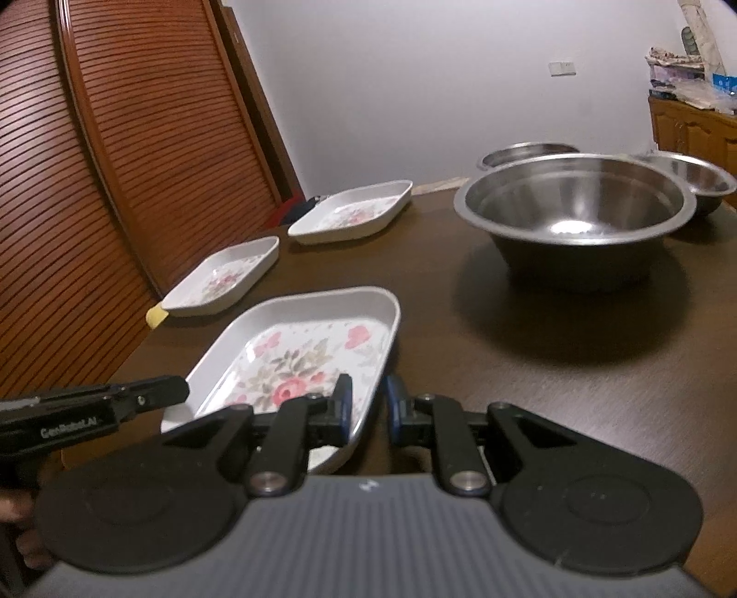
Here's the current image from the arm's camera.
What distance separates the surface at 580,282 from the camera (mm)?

It's roughly 171 mm from the lens.

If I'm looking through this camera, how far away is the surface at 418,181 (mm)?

The depth is 2129 mm.

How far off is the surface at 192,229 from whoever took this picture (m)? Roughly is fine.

The camera is 0.94 m from the surface at 192,229.

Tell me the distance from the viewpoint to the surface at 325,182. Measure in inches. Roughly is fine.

That's 92 in.

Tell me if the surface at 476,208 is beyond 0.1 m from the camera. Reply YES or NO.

YES

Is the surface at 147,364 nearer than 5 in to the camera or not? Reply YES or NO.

NO

